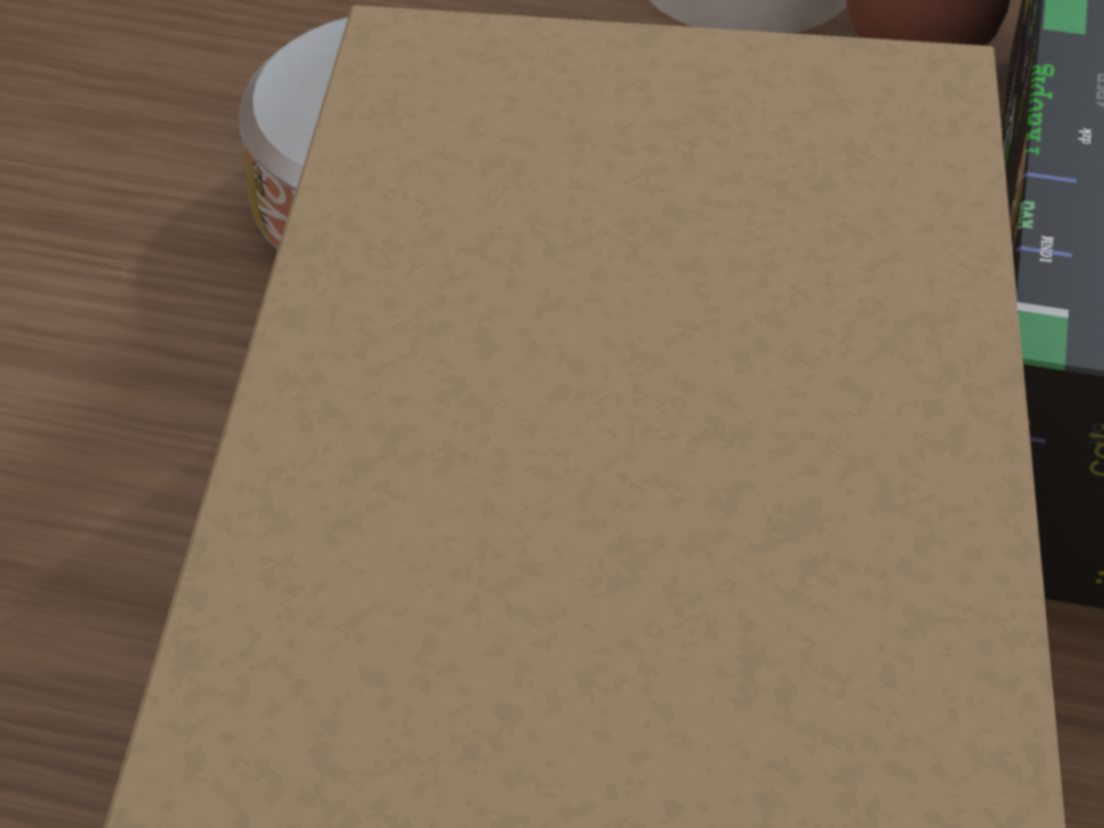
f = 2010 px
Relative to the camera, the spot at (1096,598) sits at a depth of 17.8 inches.
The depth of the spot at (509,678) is 12.5 inches.
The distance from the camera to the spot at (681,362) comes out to 14.6 inches.
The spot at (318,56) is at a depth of 21.3 inches.
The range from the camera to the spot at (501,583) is 13.1 inches.
